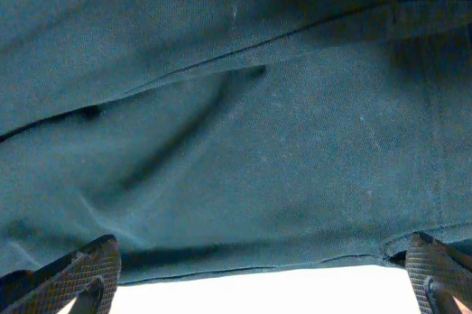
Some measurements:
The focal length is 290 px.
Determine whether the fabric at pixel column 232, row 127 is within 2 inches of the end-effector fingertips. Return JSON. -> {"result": false}
